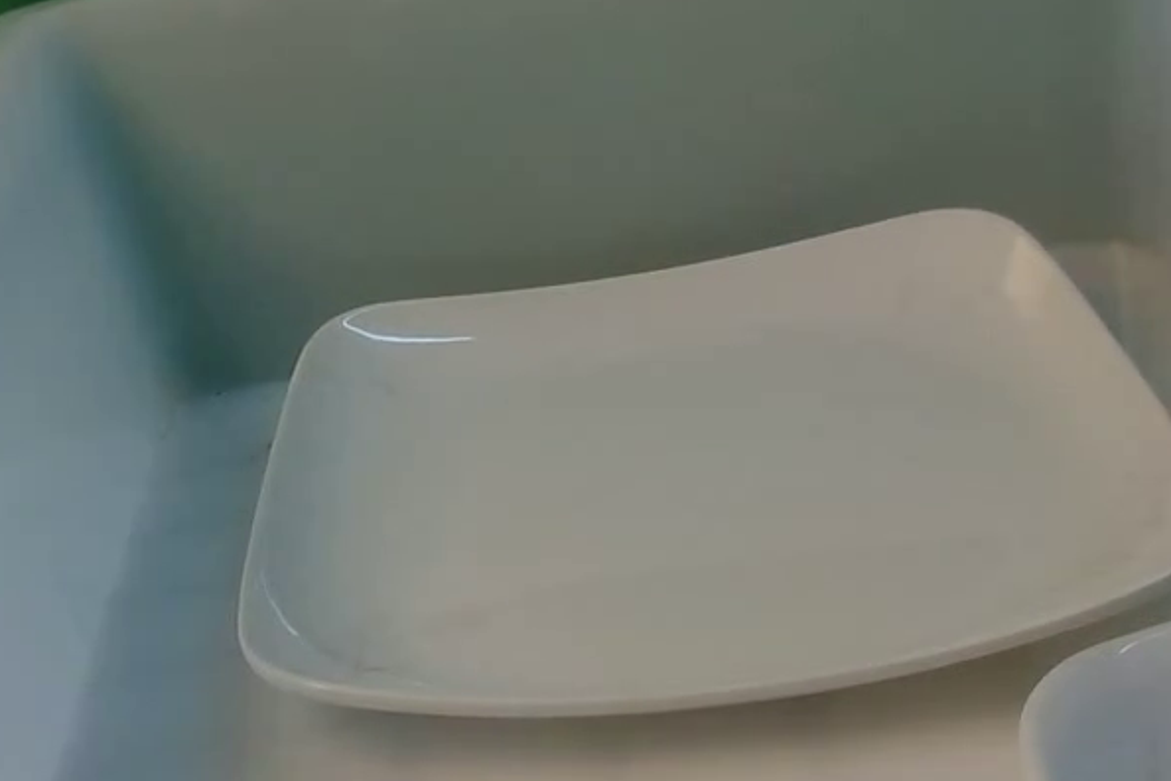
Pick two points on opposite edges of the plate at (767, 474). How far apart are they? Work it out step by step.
Physical size ≈ 22.9 cm
Edges: (246, 557), (1158, 403)
Size in the image = √((1158 - 246)² + (557 - 403)²) = 925 px
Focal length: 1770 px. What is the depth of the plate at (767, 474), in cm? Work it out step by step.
Distance from the camera = focal length · physical size / size in the image = 1770 · 22.9 / 925 = 43.8 cm
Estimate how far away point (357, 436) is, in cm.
52.2
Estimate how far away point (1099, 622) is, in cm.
40.0
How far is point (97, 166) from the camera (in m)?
0.558
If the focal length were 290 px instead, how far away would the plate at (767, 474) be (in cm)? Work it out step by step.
Distance from the camera = focal length · physical size / size in the image = 290 · 22.9 / 925 = 7.2 cm
